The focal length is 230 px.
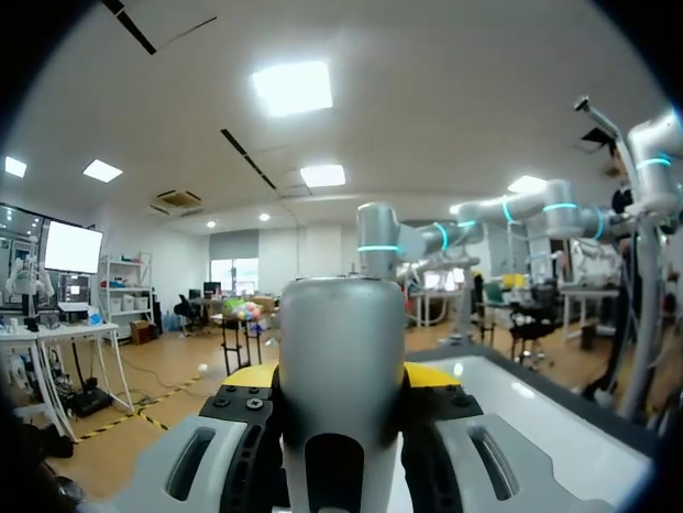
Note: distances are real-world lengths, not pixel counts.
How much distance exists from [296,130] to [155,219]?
3.96m

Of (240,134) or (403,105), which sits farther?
(240,134)

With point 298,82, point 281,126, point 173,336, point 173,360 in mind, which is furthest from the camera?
point 173,336

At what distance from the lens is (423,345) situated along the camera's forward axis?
3.09 meters

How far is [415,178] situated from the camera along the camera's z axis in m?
3.48

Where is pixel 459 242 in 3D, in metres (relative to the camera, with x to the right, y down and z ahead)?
(0.427, -0.053, 0.771)

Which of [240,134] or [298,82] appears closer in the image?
[298,82]

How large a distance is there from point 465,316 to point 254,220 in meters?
4.45

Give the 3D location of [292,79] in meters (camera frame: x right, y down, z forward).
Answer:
(-0.393, -1.394, 1.418)

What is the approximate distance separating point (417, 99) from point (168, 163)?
9.974ft

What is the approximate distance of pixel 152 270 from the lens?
12.251 ft

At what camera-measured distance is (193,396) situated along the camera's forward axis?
156.0 centimetres

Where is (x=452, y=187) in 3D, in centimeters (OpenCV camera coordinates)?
(195.6, -123.3, 367.5)

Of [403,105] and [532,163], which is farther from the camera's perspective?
[532,163]

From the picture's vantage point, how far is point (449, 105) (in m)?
1.75

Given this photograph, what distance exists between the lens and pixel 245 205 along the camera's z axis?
415.7 centimetres

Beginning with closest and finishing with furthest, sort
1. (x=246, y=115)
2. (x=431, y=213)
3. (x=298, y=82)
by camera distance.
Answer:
(x=298, y=82), (x=246, y=115), (x=431, y=213)

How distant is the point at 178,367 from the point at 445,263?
3.30 meters

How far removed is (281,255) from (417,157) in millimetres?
3482

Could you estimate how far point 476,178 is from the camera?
3248mm

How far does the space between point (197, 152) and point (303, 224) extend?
122.38 inches

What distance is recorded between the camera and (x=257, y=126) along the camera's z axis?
2.06 metres

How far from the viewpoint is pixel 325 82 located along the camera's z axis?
148.7 centimetres
